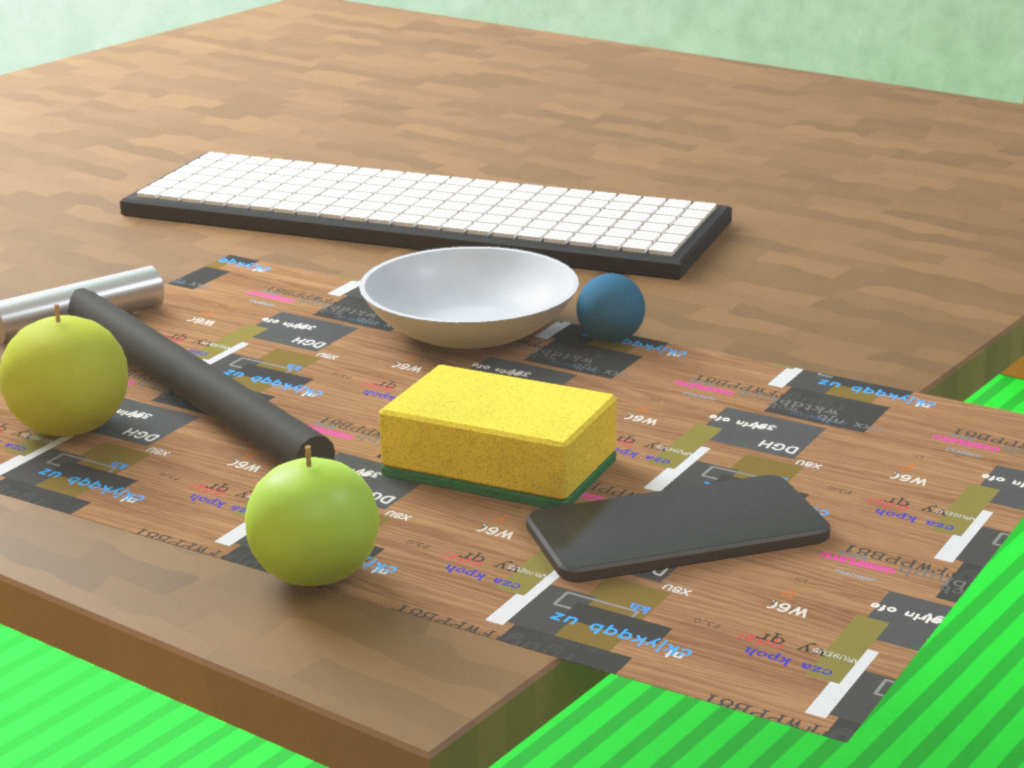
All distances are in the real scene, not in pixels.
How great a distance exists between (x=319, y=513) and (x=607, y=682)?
1512 millimetres

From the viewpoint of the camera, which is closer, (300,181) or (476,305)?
(476,305)

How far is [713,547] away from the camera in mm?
961

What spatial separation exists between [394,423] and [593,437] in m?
0.105

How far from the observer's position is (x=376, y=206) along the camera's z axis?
4.708 ft

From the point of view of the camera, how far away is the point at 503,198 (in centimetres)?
145.3

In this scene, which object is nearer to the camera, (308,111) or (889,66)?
(308,111)

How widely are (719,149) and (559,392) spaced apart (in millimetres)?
608

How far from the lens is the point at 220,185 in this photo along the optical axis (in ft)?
4.889

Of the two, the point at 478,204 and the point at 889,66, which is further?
the point at 889,66

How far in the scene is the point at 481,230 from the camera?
138.2 centimetres

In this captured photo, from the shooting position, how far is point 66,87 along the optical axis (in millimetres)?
1832

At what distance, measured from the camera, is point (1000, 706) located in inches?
91.43

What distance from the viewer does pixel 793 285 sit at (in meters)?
1.320

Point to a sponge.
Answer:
(499,436)

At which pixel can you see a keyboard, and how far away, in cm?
(434,213), 141.8 cm

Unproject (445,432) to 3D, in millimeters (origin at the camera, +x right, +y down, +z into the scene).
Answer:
(-35, 25, 1028)

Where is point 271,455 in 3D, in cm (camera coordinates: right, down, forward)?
(-13.0, 3.9, 106.7)

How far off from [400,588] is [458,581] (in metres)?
0.028
